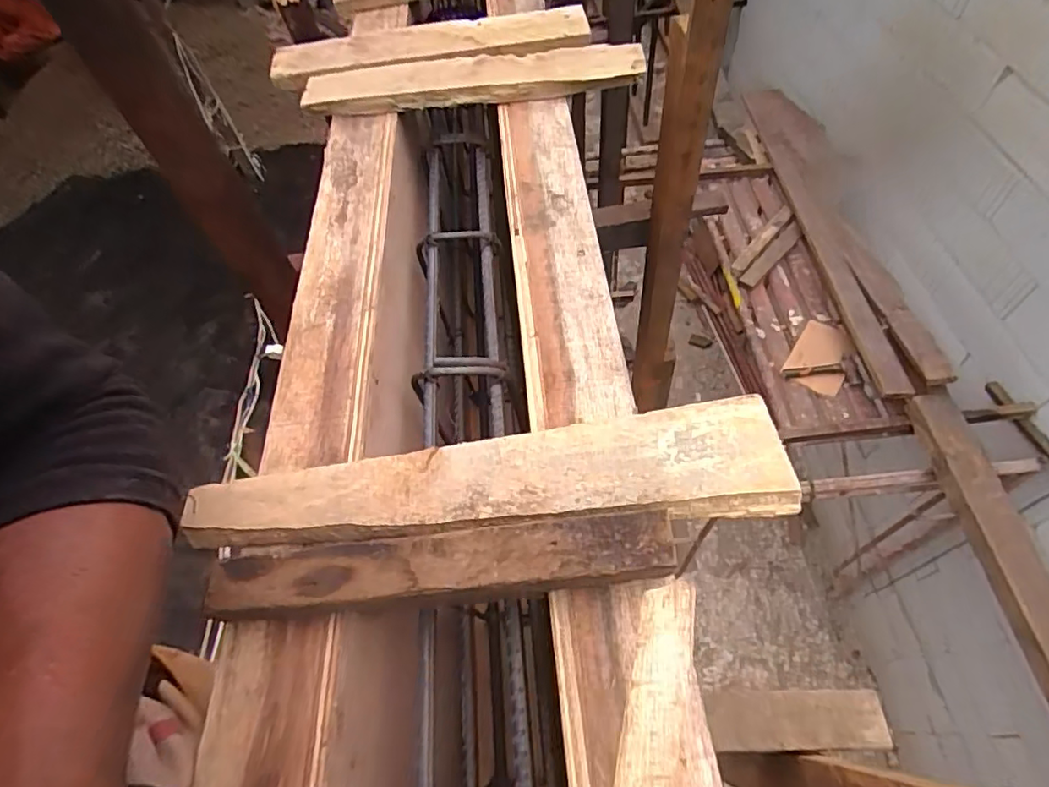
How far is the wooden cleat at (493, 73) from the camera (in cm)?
58.0
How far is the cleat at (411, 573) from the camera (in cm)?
30.0
